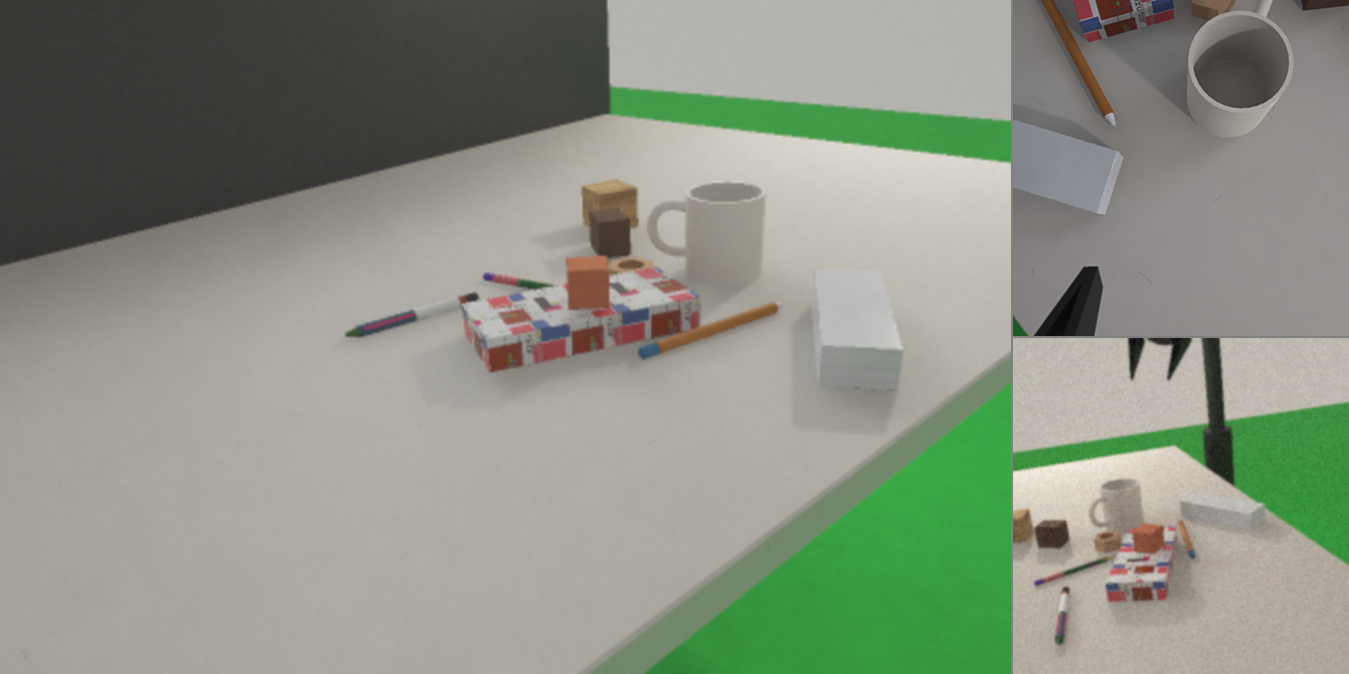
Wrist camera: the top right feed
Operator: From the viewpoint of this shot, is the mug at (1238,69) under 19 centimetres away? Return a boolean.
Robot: false
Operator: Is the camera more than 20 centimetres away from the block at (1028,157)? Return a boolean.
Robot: true
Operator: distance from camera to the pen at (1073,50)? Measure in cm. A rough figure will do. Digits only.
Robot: 34
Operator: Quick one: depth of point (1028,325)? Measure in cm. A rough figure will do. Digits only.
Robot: 32
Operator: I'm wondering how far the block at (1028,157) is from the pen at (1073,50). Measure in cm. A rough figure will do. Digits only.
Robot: 10
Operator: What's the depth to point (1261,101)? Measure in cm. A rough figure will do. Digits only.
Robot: 34
